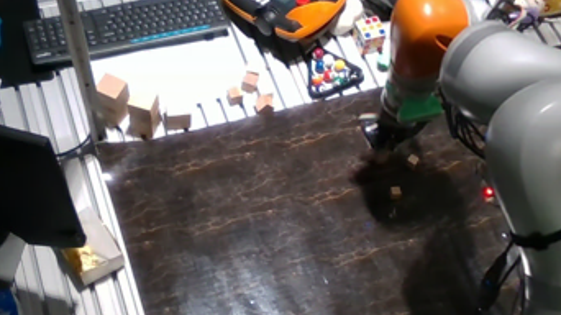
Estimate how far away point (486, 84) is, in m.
0.99
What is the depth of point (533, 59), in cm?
97.0
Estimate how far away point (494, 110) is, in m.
1.01
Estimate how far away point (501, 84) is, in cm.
98.7
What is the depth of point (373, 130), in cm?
145.9
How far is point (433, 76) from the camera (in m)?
1.24
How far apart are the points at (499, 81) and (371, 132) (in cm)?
48.1
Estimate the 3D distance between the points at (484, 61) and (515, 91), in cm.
5.9
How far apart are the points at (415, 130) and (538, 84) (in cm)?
53.7
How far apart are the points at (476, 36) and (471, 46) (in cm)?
1.8
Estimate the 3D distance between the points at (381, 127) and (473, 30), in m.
0.42
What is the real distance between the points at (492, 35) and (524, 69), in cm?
7.6
